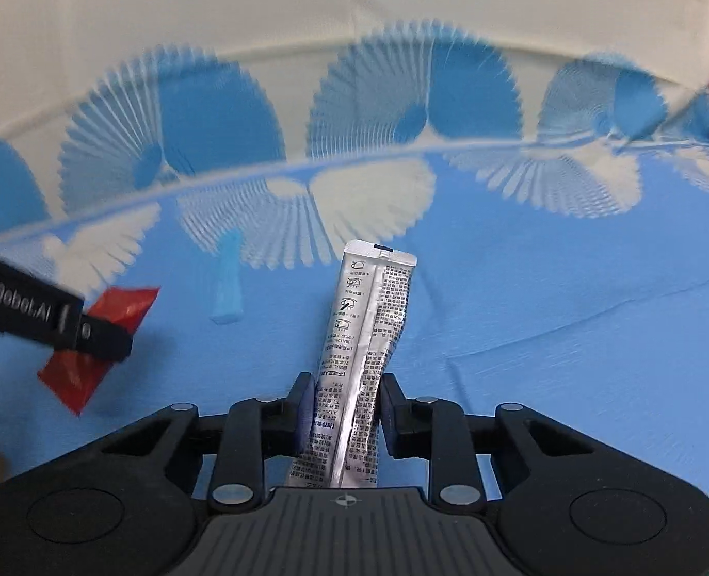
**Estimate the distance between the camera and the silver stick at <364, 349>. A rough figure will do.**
151 millimeters

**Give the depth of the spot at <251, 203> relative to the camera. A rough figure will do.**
370 millimeters

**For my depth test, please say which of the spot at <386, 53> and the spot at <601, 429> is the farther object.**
The spot at <386, 53>

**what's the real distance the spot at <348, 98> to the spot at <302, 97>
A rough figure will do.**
49 millimeters

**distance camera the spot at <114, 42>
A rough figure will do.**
283 millimeters

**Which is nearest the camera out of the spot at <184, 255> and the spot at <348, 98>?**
The spot at <184, 255>

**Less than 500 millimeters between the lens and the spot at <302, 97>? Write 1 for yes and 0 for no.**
1

